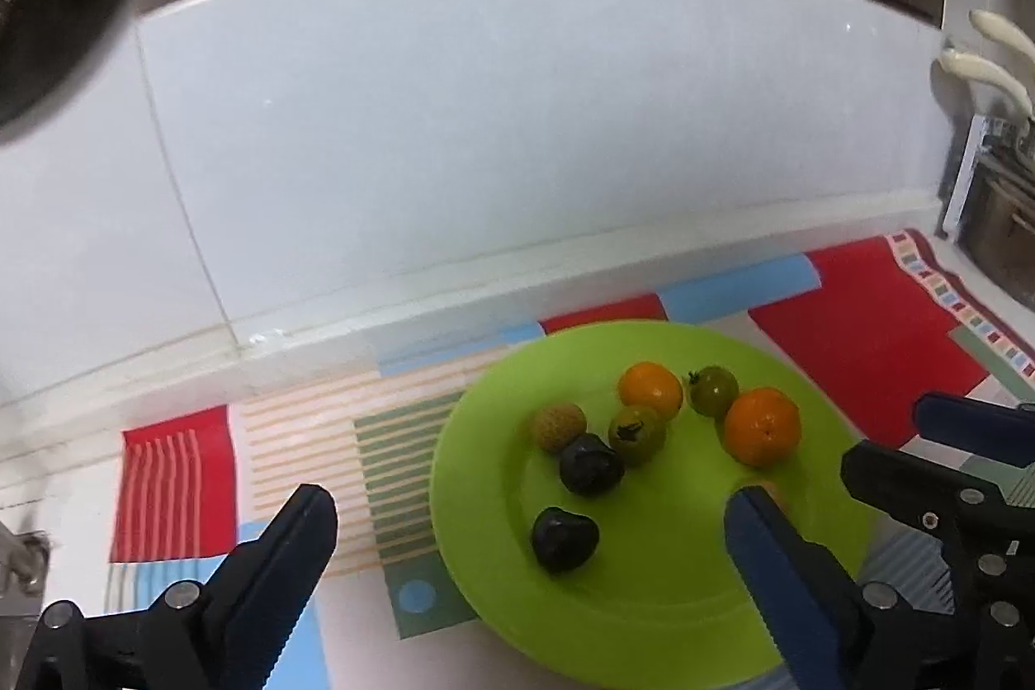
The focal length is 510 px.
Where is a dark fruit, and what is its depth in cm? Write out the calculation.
Pixel: (565, 536)
Edge pixels: (529, 534), (594, 553)
Size in the image = √((594 − 529)² + (553 − 534)²) = 68 px
Real size ≈ 2.8 cm
Distance = focal length × real size ÷ size in the image = 510 × 2.8 ÷ 68 = 21.0 cm
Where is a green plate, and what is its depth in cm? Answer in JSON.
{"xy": [661, 664], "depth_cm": 16.1}
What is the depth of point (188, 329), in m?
0.256
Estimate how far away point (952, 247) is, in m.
0.441
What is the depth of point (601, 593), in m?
0.198
